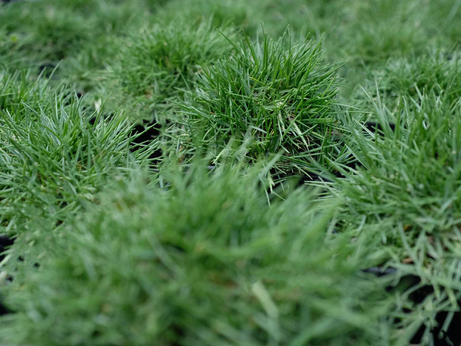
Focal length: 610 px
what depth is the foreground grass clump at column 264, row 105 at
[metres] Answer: 0.471
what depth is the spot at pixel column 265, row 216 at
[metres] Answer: 0.368
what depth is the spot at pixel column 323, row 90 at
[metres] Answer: 0.483
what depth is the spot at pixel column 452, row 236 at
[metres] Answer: 0.377
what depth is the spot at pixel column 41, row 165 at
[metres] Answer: 0.415
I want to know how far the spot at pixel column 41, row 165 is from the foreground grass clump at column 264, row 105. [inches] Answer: 6.7
